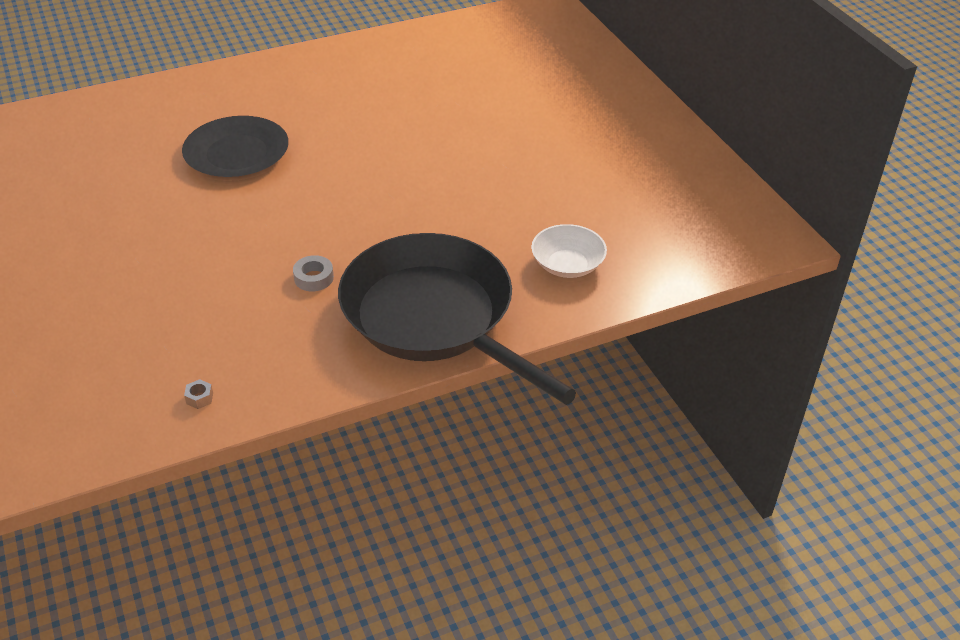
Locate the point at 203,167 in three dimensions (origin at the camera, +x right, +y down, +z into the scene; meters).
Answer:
(-0.443, -0.245, 1.770)

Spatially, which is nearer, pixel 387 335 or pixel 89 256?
pixel 387 335

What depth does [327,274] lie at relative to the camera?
1579 millimetres

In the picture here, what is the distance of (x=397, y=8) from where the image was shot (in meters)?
3.49

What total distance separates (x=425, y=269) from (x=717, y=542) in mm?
841

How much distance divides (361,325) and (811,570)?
3.333 feet

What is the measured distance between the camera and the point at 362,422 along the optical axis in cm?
225.9

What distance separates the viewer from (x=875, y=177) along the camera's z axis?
1.54 meters

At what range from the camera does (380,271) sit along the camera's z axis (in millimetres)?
1594

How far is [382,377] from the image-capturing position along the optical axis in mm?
1462

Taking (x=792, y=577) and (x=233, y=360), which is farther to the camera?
(x=792, y=577)

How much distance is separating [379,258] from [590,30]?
31.08 inches

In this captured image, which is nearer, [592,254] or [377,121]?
[592,254]

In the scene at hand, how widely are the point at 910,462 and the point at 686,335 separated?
20.31 inches

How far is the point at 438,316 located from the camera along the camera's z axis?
1.54m

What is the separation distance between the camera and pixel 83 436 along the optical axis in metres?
1.39

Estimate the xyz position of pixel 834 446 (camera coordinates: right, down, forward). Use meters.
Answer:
(0.714, 0.255, 2.224)
